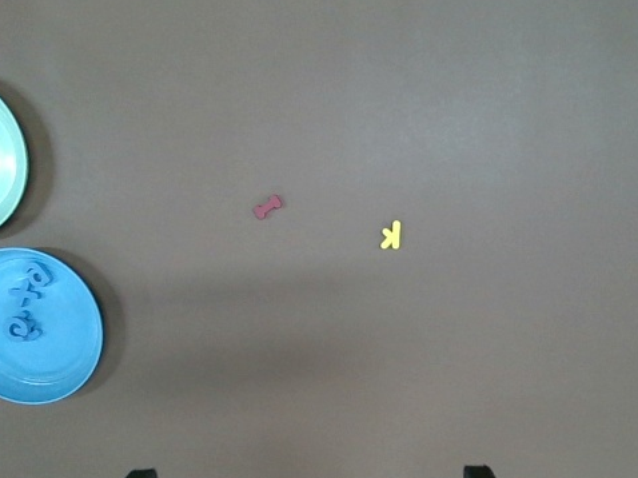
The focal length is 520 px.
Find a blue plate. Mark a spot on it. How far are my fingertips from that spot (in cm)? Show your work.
Where the fingertips would meet: pixel (313, 474), depth ≈ 16.4 cm
Blue plate: pixel (22, 317), depth ≈ 64.2 cm
Ahead = object depth - fingertip depth = 64.2 - 16.4 = 47.8 cm
Right of the fingertips ≈ -39.7 cm
Down from the fingertips ≈ -2.1 cm
Total distance = √(ahead² + right² + down²) = √(47.8² + (-39.7)² + (-2.1)²) = 62.2 cm
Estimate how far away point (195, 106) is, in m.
0.598
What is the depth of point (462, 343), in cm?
63.8
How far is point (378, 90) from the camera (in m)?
0.587
